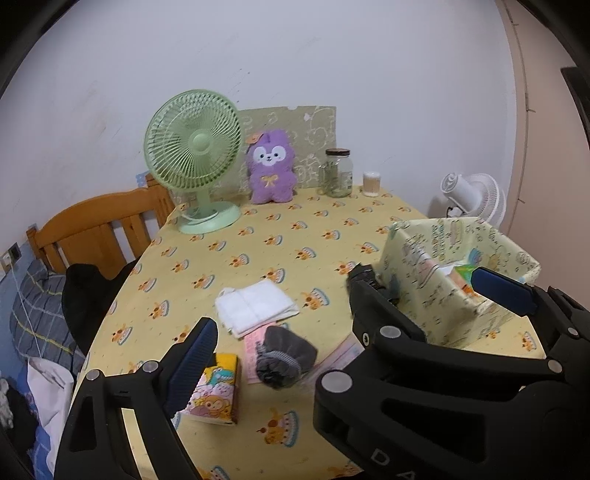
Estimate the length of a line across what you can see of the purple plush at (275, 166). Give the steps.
Physical size ≈ 12.8 cm
Endpoints: (248, 169), (293, 165)
Size in pixels = √((293 − 248)² + (169 − 165)²) = 45 px
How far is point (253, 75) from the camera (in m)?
0.51
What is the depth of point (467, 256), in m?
0.32
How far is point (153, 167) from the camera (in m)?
0.35
